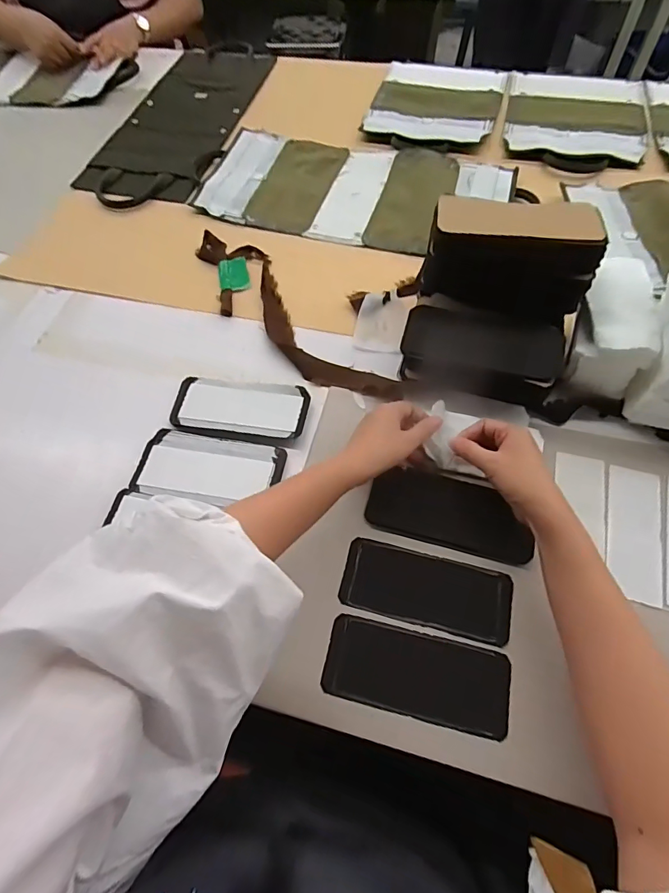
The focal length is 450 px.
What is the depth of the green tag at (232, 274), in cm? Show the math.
Opposite edges: (236, 257), (236, 292)
True span ~ 5.4 cm
Apparent span = 292 - 257 = 35 px
Depth = focal length * true span / apparent span = 450 * 5.4 / 35 = 69.4 cm
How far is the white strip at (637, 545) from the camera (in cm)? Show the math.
Opposite edges: (635, 470), (635, 601)
True span ~ 13.8 cm
Apparent span = 601 - 470 = 131 px
Depth = focal length * true span / apparent span = 450 * 13.8 / 131 = 47.4 cm
